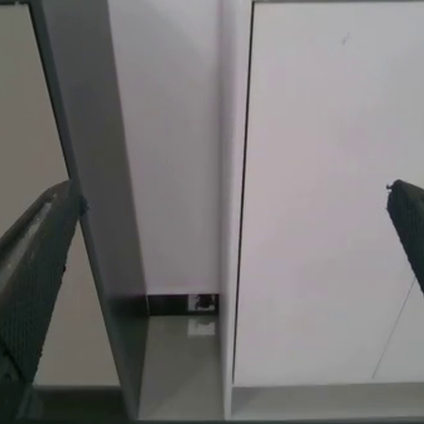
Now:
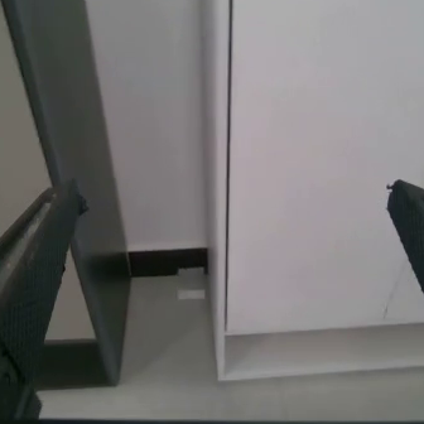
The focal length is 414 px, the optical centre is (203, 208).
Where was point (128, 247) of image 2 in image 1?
[147, 291]
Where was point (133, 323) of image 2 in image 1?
[150, 360]
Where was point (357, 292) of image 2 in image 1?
[346, 355]
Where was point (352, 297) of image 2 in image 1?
[341, 359]
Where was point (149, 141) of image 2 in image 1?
[169, 206]
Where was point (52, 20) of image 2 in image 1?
[96, 146]
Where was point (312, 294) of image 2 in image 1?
[306, 356]
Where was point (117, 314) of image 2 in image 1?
[137, 357]
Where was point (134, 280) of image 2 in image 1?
[151, 319]
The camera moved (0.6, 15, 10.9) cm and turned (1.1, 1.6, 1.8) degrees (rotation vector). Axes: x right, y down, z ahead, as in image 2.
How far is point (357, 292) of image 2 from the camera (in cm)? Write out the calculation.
Match in image 1: (346, 355)
Lens distortion: small
Corrected for the turn = (346, 355) rotated by (-1.1, -1.6, -1.8) degrees = (339, 358)
Shift in y = 358 - 292 = 66 px
Pixels from centre = 358 - 208 = 150 px
Depth = (focal length * move down - pixels from centre * move ahead) / shift = (414 * 15 - 150 * 10.9) / 66 = (6210 - 1635) / 66 = 4575 / 66 = 69.3 cm
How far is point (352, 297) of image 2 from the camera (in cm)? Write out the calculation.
Match in image 1: (341, 359)
Lens distortion: small
Corrected for the turn = (341, 359) rotated by (-1.1, -1.6, -1.8) degrees = (334, 362)
Shift in y = 362 - 297 = 65 px
Pixels from centre = 362 - 208 = 154 px
Depth = (focal length * move down - pixels from centre * move ahead) / shift = (414 * 15 - 154 * 10.9) / 65 = (6210 - 1678.6) / 65 = 4531.4 / 65 = 69.7 cm
